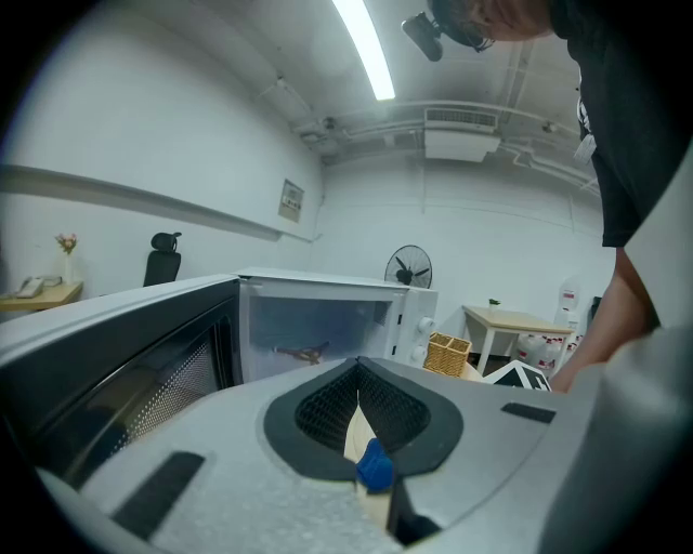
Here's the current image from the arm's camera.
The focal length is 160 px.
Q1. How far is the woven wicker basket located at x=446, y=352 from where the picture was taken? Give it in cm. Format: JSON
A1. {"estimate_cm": 42.6}

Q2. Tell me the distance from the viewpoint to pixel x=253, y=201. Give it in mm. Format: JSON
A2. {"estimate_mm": 1690}

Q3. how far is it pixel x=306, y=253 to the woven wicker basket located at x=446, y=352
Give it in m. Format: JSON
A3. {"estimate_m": 2.652}

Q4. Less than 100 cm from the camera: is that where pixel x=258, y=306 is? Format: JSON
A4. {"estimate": true}

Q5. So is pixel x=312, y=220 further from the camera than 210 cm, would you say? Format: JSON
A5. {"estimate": true}

